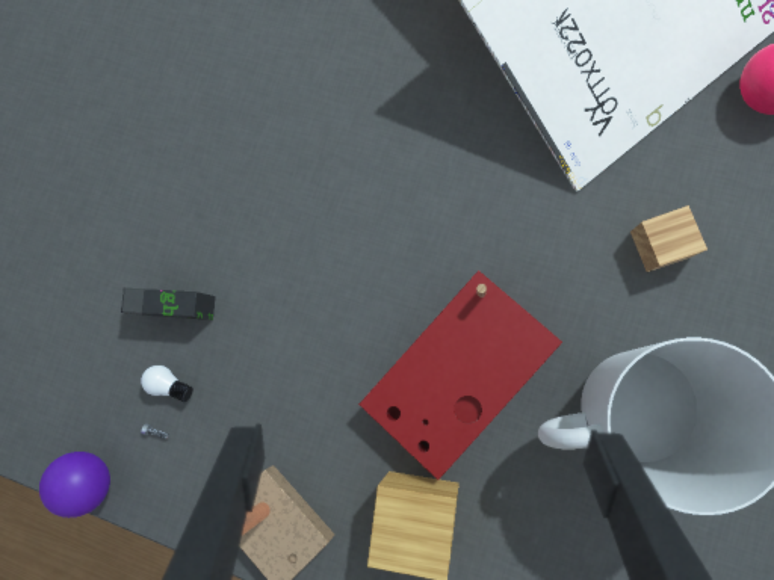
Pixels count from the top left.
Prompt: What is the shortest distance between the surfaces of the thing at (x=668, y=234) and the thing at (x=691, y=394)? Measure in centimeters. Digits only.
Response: 4.9

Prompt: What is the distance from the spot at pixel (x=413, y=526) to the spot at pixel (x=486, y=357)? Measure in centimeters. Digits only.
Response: 10.8

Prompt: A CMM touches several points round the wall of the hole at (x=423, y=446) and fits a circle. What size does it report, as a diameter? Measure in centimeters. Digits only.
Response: 0.7

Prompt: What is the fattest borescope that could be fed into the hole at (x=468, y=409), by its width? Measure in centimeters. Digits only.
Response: 1.7

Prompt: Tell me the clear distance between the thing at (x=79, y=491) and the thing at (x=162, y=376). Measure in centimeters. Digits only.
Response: 5.5

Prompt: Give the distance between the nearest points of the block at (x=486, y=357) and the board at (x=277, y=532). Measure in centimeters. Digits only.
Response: 7.6

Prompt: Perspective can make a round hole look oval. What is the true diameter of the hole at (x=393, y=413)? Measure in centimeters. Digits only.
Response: 0.9

